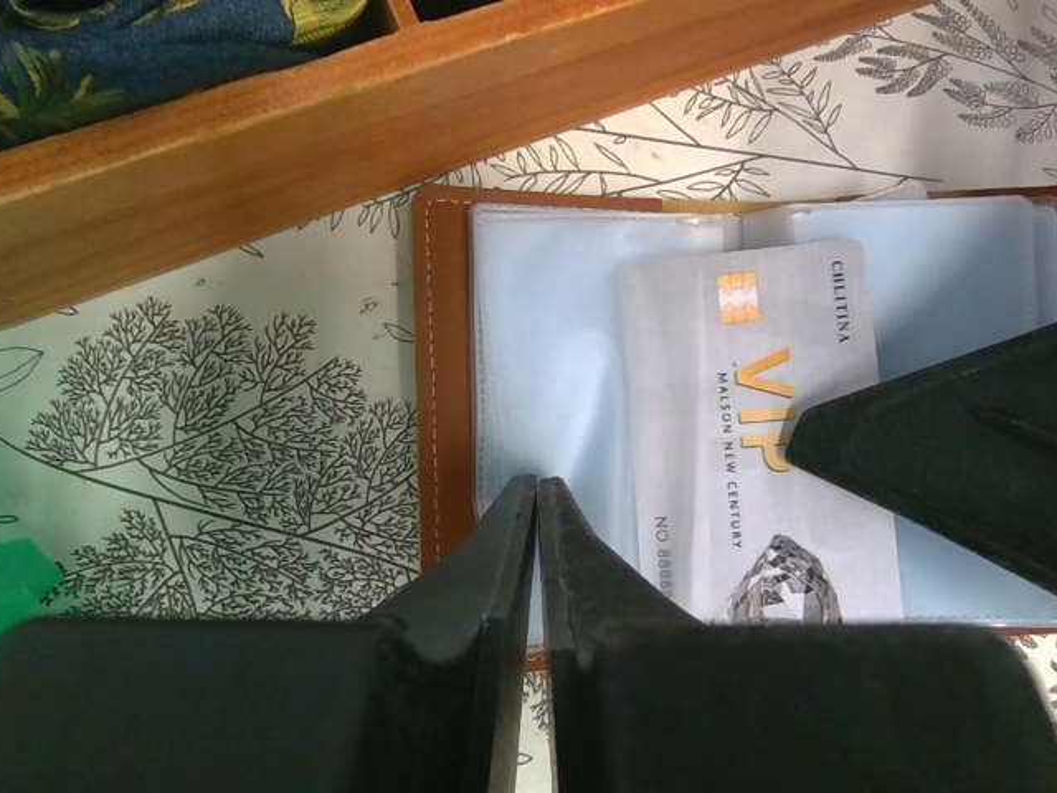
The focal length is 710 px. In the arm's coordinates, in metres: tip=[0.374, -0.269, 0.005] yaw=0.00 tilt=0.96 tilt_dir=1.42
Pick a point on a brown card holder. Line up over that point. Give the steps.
Brown card holder: pixel (443, 205)
Going straight down, the gripper lands at: (530, 492)
Error right in the image ≈ -0.020 m
Error up in the image ≈ 0.062 m
Image right, in the arm's axes = (cos(yaw), sin(yaw)) = (cos(0.00), sin(0.00)) = (1.000, 0.000)
Image up, in the arm's axes = (-sin(yaw), cos(yaw)) = (0.000, 1.000)
Move = error right × image right + error up × image up = -0.020 × (1.000, 0.000) + 0.062 × (0.000, 1.000) = (-0.020, 0.062) m
Goal = tip + move = (0.374, -0.269) + (-0.020, 0.062) = (0.354, -0.207) m
Distance to move = √((-0.020)² + 0.062²) = 0.065 m
Lined up before moving (within 0.02 m)? 0.065 ≥ 0.02, so no
